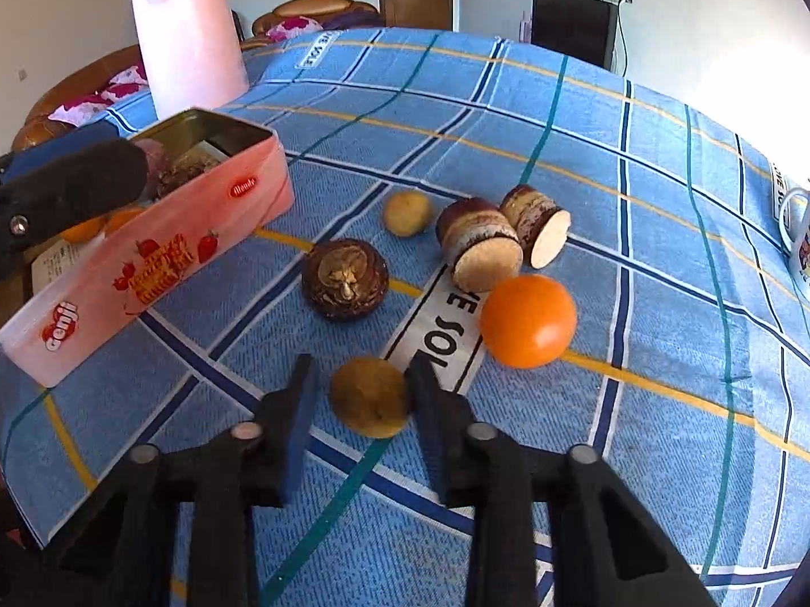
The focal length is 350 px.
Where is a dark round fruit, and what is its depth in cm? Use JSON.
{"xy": [345, 278], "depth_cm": 13.5}
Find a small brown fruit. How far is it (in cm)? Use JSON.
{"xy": [370, 397], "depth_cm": 10.2}
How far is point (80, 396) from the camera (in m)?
0.124
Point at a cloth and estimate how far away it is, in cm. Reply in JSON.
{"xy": [640, 224], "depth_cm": 17.7}
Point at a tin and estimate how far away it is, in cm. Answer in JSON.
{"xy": [152, 247], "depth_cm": 15.0}
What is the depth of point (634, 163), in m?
0.230
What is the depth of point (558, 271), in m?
0.157
